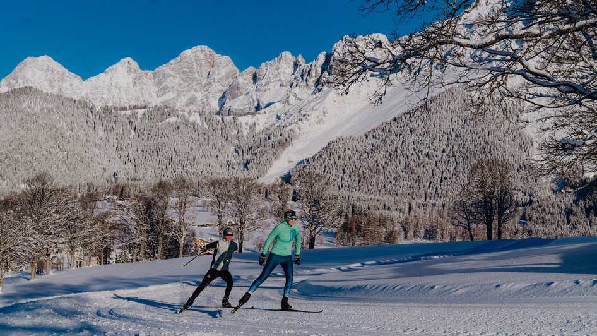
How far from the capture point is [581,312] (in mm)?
6133

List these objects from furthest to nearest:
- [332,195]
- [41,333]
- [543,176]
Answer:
[332,195], [543,176], [41,333]

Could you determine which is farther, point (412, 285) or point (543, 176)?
point (543, 176)

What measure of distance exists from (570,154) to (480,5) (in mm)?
4442

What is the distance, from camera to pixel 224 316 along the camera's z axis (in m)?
7.71

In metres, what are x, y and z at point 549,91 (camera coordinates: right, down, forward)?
(5.34, -1.63, 8.81)

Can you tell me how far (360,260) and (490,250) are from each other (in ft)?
28.0

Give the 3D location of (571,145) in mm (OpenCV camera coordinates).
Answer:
(6345, -521, 9617)

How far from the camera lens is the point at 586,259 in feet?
39.0

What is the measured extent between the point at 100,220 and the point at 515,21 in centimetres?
6237

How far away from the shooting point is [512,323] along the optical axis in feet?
18.9

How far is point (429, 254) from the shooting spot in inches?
1185

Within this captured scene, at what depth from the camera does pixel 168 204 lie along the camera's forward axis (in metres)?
51.5

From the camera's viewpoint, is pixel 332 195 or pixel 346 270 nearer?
pixel 346 270

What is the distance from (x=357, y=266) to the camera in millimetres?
26672

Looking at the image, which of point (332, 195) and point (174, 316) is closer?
point (174, 316)

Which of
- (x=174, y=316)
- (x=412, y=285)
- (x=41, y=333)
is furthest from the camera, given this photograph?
(x=412, y=285)

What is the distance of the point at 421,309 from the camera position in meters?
7.52

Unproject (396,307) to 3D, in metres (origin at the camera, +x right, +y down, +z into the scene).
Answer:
(1.87, 2.69, 7.95)

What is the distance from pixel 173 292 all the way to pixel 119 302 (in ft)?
12.1

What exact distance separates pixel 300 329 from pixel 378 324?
3.97 ft

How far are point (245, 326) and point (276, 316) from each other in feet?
4.27

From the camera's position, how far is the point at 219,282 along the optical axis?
18.2m
